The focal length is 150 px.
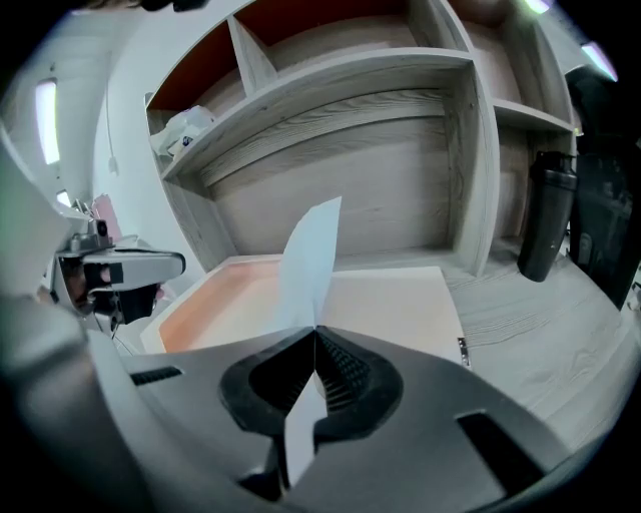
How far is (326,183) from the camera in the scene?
0.310 meters

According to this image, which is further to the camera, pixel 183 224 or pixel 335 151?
pixel 183 224

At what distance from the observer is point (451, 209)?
25.5 cm

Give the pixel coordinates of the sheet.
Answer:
[312,259]

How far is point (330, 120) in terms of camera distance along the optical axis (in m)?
0.230

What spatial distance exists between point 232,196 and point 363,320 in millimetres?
437

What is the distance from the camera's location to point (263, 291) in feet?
1.073

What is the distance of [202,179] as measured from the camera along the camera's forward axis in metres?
0.355

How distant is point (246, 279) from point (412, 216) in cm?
43.5

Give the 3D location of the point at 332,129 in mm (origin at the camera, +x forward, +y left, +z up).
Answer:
(241, -25, 239)

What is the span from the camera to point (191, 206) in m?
0.330

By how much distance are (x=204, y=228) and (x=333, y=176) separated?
0.373m

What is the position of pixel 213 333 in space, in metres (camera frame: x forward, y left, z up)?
(0.243, 0.206, -0.155)

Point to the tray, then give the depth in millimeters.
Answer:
(401, 301), 213 millimeters

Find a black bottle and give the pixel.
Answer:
(549, 216)

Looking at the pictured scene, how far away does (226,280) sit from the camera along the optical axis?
37.2cm

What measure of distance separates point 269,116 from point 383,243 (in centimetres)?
35.8

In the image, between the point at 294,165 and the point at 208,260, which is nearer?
the point at 294,165

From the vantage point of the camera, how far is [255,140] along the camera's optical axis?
27.3 centimetres

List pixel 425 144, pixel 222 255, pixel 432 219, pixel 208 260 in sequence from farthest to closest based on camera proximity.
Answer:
pixel 222 255 > pixel 208 260 > pixel 432 219 > pixel 425 144
